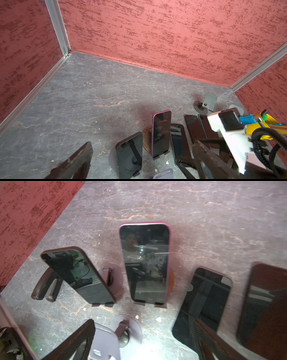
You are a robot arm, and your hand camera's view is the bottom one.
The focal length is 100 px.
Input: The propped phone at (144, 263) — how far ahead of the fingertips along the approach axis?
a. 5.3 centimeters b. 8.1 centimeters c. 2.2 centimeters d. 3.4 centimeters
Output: b
